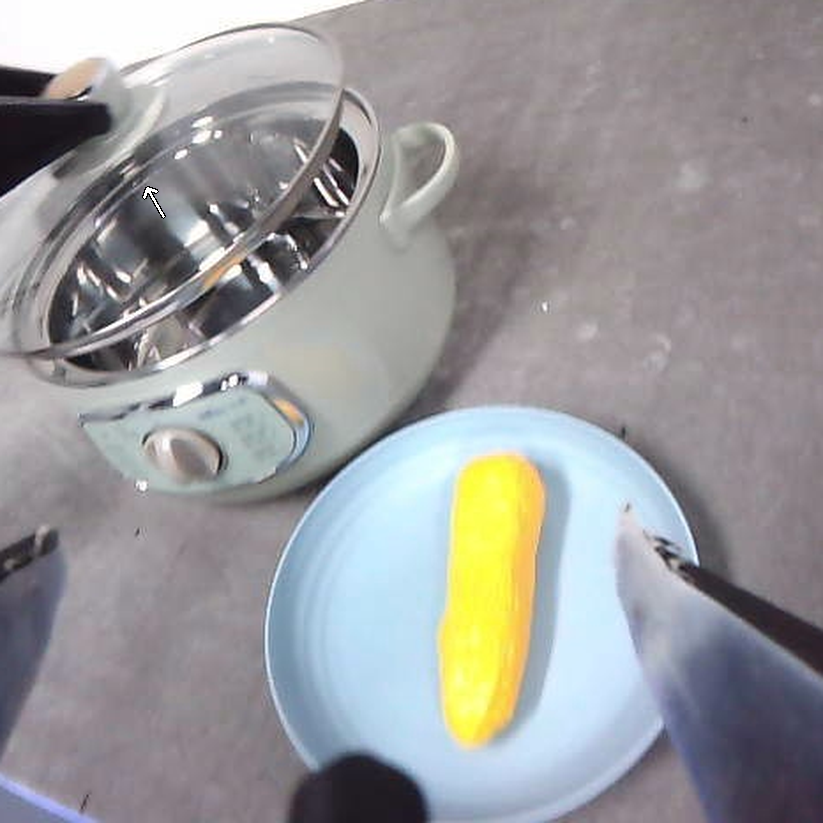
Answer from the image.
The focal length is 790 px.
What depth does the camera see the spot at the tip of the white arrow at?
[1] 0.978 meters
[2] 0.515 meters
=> 2
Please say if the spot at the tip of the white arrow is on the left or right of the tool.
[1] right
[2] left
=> 2
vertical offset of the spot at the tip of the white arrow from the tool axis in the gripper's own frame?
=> 0.012 meters up
